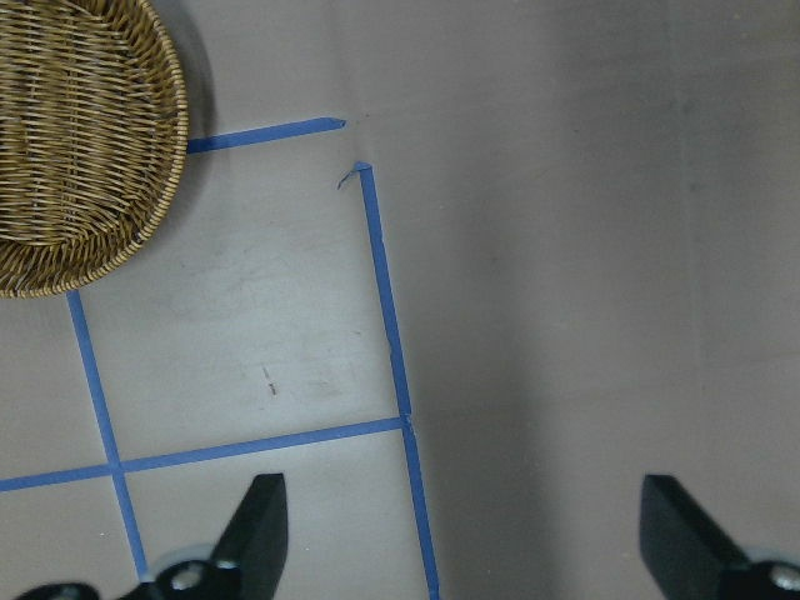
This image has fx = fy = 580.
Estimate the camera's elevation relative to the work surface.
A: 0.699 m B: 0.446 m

B: 0.446 m

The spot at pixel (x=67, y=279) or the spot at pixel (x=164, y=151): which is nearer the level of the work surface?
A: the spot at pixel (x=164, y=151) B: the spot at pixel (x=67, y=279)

A: the spot at pixel (x=164, y=151)

